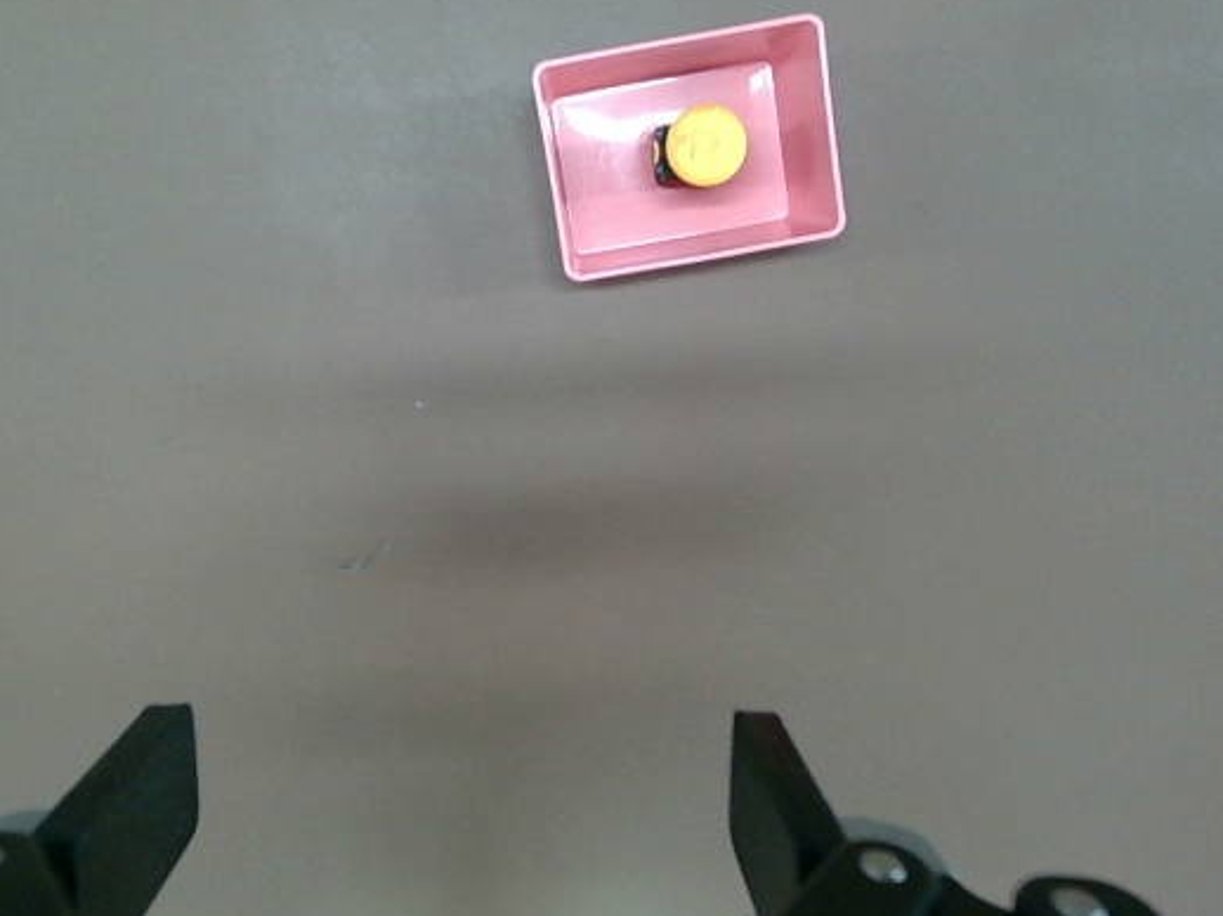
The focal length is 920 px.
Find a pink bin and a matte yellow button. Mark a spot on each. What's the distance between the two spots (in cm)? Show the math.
Pink bin: at (603, 102), depth ≈ 51.2 cm
Matte yellow button: at (707, 138), depth ≈ 44.0 cm
Offset in the image plane ≈ 6.0 cm
Depth offset = 51.2 - 44.0 = 7.2 cm
Distance = √(offset in the image plane² + depth offset²) = √(6.0² + 7.2²) = 9.4 cm
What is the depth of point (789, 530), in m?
0.564
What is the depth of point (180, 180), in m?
0.520
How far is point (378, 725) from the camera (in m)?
0.588
